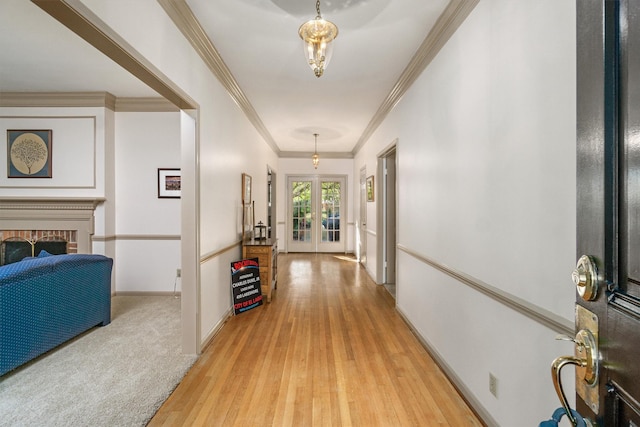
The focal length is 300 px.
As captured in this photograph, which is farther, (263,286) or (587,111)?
(263,286)

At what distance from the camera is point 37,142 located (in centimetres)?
396

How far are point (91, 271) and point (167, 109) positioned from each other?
2408mm

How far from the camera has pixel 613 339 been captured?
0.57 metres

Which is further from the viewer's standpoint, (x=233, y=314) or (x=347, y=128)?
(x=347, y=128)

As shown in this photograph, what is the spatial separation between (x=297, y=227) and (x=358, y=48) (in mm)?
5816

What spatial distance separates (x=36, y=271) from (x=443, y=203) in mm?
3272

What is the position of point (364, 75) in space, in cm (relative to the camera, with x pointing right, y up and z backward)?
(49, 153, -334)

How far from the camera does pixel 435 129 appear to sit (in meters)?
2.57

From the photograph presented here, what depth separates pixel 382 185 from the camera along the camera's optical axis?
16.2ft

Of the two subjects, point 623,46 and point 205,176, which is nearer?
point 623,46

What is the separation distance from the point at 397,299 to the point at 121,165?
4.16 meters

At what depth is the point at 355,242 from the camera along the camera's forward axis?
7.75 metres

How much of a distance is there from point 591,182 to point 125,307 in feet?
14.9

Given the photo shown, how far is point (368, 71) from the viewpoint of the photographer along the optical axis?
3.24 metres

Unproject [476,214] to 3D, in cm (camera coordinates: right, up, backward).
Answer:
(99, -1, -192)

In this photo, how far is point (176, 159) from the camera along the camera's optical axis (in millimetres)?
4273

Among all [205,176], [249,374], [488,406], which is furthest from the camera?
[205,176]

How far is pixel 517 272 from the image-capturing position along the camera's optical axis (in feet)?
4.91

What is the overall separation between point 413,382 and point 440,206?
135cm

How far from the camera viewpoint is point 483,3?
182cm

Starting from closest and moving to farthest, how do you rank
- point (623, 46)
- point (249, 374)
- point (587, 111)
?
1. point (623, 46)
2. point (587, 111)
3. point (249, 374)

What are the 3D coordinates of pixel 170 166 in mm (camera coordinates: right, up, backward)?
(-2113, 664, -4270)
